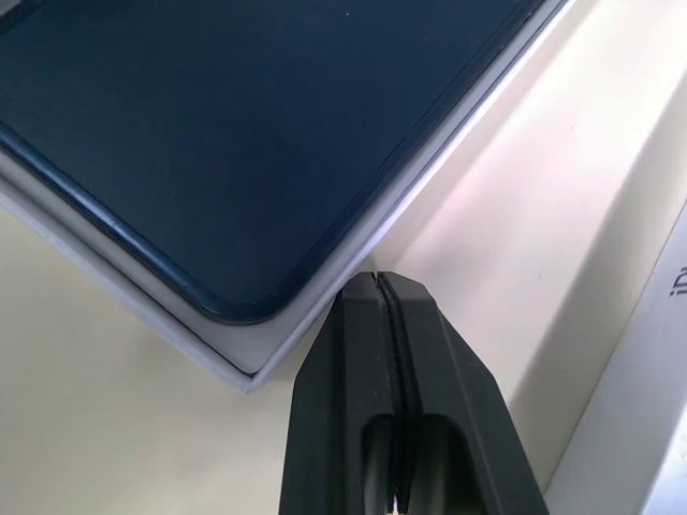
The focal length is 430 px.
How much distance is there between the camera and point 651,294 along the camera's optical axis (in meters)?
0.117

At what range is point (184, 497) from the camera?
88 mm

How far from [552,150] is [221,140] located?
0.095 metres

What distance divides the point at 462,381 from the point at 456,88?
0.076 metres

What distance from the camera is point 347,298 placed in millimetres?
76

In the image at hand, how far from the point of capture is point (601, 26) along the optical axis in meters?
0.136

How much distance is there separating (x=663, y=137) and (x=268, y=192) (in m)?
0.129

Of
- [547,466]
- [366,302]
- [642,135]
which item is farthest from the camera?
[642,135]

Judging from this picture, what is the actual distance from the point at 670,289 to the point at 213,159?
0.402ft

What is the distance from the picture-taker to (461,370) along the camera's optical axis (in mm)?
65

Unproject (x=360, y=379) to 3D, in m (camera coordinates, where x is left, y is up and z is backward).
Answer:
(-0.003, -0.018, -0.061)

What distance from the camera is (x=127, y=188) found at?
3.47 inches

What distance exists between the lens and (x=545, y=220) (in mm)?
120

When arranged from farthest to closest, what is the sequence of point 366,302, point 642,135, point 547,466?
point 642,135, point 547,466, point 366,302

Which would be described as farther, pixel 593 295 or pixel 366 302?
pixel 593 295

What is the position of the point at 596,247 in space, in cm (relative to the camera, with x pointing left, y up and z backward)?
(-7.4, 0.3, -12.1)

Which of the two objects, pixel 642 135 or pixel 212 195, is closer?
pixel 212 195

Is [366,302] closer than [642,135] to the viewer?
Yes

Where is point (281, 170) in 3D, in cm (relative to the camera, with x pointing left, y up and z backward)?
(1.2, 1.9, -9.4)

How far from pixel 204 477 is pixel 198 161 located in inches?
2.66

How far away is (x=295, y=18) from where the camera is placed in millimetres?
104

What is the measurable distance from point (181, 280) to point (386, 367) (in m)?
0.046

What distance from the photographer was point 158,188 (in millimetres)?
89
